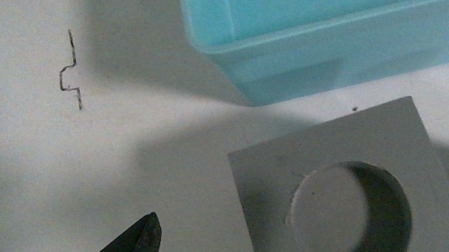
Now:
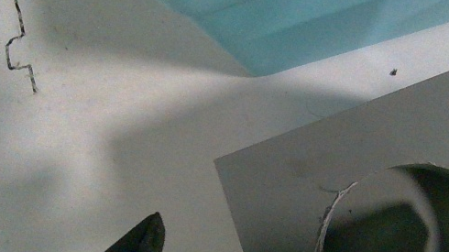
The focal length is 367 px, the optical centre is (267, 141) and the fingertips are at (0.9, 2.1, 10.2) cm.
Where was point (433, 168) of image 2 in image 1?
[363, 165]
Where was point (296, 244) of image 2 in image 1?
[276, 206]
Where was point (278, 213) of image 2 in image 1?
[265, 187]
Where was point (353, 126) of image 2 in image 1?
[315, 137]
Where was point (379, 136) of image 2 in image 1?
[330, 143]
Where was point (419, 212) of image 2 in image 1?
[355, 194]
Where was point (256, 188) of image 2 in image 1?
[252, 171]
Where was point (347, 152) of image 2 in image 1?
[311, 152]
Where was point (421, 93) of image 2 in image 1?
[356, 119]
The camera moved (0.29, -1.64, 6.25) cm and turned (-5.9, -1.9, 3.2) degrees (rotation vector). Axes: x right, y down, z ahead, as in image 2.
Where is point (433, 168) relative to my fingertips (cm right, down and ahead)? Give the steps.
In image 1: (363, 165)
Lens distortion: small
Without the rotation = (363, 165) rotated by (5.9, 1.9, -3.2) degrees = (376, 121)
Parallax in x = 376 - 433 = -57 px
Pixels from centre = 376 - 267 = 109 px
Depth = (focal length · move right - pixels from centre · move ahead) / parallax = (367 · 0.29 - 109 · 6.25) / (-57) = (106.43 - 681.25) / (-57) = -574.82 / (-57) = 10.1 cm
Right of the camera = (x - centre x) · depth / focal length = (433 - 267) · 10.1 / 367 = 4.6 cm
Down from the camera = (y - centre y) · depth / focal length = (168 - 141) · 10.1 / 367 = 0.7 cm
Offset = (right, down, depth) - fingertips = (4.6, 0.7, 10.1) - (0.9, 2.1, 10.2) = (3.7, -1.4, -0.1) cm
Would the fingertips close on that exact spot? maybe
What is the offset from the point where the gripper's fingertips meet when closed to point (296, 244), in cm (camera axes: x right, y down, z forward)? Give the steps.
In image 1: (276, 206)
Lens distortion: small
Without the rotation = (276, 206) rotated by (5.9, 1.9, -3.2) degrees = (291, 167)
Parallax in y = 167 - 244 = -77 px
Pixels from centre = 167 - 141 = 26 px
Depth = (focal length · move down - pixels from centre · move ahead) / parallax = (367 · (-1.64) - 26 · 6.25) / (-77) = (-601.88 - 162.5) / (-77) = -764.38 / (-77) = 9.9 cm
Right of the camera = (x - centre x) · depth / focal length = (296 - 267) · 9.9 / 367 = 0.8 cm
Down from the camera = (y - centre y) · depth / focal length = (244 - 141) · 9.9 / 367 = 2.8 cm
Offset = (right, down, depth) - fingertips = (0.8, 2.8, 9.9) - (0.9, 2.1, 10.2) = (-0.1, 0.7, -0.3) cm
Would the fingertips close on that exact spot? yes
